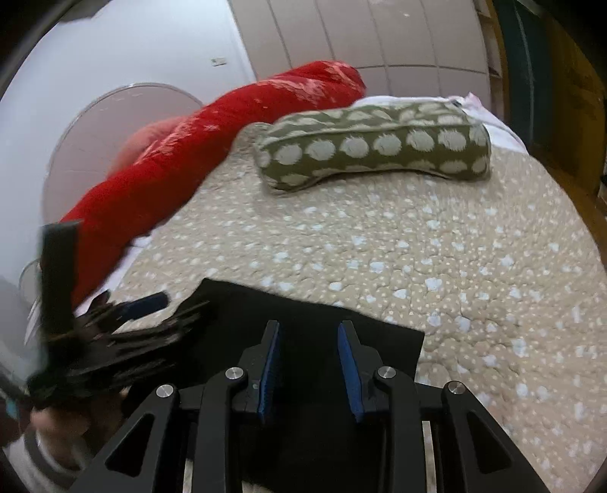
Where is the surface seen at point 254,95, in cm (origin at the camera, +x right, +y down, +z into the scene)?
(-15.1, -52.0, 54.9)

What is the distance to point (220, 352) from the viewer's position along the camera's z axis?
0.517 feet

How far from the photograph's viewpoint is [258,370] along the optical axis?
8.0cm

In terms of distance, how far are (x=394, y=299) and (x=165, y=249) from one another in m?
0.382

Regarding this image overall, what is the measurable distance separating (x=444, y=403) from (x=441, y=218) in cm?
24.7

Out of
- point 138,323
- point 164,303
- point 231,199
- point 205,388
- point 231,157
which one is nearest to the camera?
point 205,388

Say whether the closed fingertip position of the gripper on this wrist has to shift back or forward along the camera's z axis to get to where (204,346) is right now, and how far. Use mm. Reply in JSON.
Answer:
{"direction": "forward", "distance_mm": 33}

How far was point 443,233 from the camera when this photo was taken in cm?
23.1

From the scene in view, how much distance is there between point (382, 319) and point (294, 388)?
9.4 centimetres

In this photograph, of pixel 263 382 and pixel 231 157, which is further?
pixel 231 157

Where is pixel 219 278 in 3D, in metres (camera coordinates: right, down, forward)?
(-0.105, 0.011, 0.275)

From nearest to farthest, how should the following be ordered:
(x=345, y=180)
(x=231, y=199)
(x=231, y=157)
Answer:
(x=345, y=180) → (x=231, y=199) → (x=231, y=157)

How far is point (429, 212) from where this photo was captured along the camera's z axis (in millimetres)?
260

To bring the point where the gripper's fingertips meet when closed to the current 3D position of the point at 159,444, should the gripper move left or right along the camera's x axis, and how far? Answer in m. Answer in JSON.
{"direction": "left", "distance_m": 0.041}

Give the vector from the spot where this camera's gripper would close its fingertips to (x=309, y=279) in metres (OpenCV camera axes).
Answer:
(0.003, -0.026, 0.108)

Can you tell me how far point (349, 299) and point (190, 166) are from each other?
1.601 feet

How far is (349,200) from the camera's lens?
12.63 inches

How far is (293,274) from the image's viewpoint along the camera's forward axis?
0.812ft

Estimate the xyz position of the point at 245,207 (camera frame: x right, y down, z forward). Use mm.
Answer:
(-107, -110, 401)

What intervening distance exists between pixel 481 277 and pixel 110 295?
0.575 metres

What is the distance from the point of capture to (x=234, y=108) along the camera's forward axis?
517 mm

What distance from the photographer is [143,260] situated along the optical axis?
1.214ft

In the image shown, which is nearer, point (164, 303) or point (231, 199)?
point (164, 303)

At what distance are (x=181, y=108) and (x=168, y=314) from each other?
5.577 ft

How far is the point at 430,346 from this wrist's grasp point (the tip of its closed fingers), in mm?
102

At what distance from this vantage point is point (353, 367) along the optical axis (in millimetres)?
84

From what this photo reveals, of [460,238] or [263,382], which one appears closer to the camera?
[263,382]
